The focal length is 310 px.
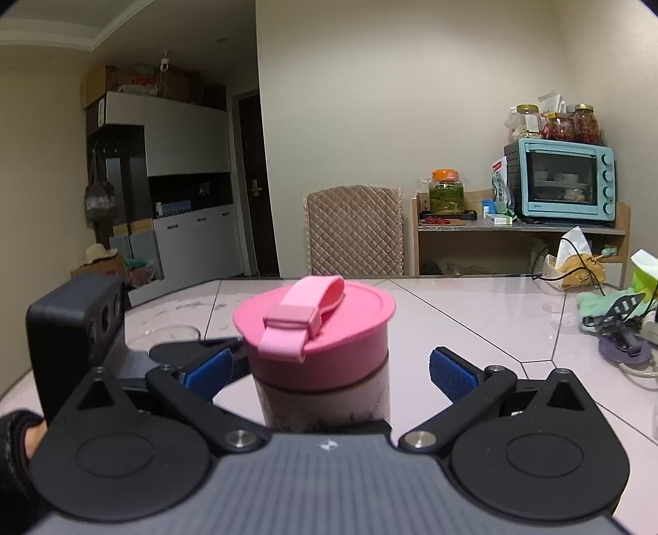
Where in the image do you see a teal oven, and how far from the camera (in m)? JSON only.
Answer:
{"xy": [563, 184], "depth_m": 0.879}

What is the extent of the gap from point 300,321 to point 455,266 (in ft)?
4.161

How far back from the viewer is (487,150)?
1.128m

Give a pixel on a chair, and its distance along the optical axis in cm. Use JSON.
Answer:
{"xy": [353, 229], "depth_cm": 128.7}

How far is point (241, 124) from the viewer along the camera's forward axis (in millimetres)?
3011

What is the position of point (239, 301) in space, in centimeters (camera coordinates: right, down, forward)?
(-18.7, 4.8, 60.7)

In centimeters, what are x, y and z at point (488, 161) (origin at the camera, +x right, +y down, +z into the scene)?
(68.7, -50.7, 113.9)

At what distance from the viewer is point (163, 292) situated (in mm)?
2207

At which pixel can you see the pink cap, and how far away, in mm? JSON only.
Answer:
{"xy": [317, 329], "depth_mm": 139}

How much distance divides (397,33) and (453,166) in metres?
0.717

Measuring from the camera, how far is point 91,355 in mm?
97

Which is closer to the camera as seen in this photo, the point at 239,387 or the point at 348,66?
the point at 239,387

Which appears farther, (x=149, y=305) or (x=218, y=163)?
(x=218, y=163)

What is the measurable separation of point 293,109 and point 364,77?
386 millimetres

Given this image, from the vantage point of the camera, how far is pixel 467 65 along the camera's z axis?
1.041 meters

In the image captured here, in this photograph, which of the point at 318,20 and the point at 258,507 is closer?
the point at 258,507

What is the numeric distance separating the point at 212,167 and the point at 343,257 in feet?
7.220

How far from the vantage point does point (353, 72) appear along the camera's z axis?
1.217 m

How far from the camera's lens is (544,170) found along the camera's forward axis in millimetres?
875

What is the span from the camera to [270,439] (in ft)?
0.185
